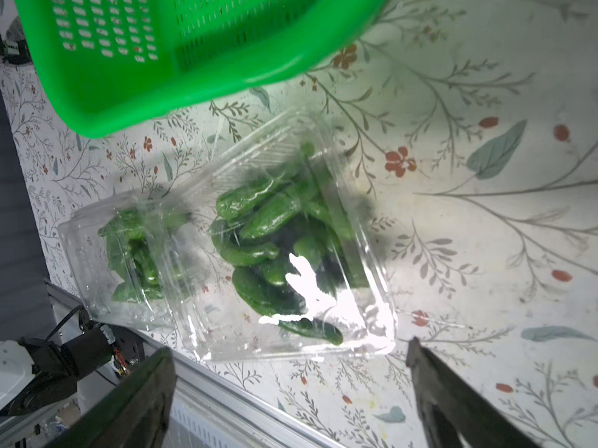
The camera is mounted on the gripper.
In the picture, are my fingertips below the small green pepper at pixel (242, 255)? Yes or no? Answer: Yes.
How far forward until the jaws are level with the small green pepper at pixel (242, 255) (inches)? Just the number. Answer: 4.5
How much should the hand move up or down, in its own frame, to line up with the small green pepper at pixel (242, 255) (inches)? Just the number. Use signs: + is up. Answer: -1.4
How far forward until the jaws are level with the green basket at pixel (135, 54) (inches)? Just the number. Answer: 8.0
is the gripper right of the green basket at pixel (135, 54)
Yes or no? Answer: Yes.
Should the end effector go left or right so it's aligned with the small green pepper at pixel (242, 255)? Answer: left
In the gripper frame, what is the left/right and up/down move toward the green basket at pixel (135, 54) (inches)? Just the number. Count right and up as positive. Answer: -5.7, 4.1
